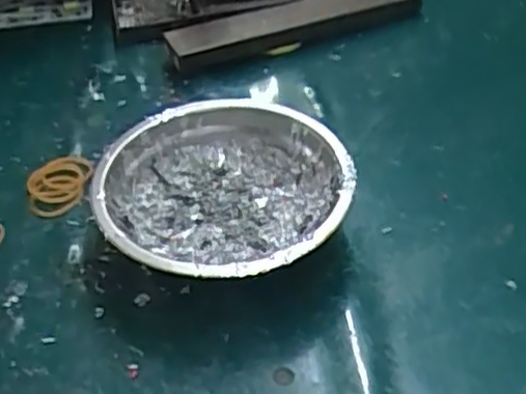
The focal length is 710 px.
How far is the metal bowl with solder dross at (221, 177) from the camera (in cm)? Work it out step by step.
Edges: (90, 188), (356, 188)
Real size ≈ 13.7 cm
Size in the image = 356 - 90 = 266 px
Depth = focal length * real size / size in the image = 710 * 13.7 / 266 = 36.6 cm
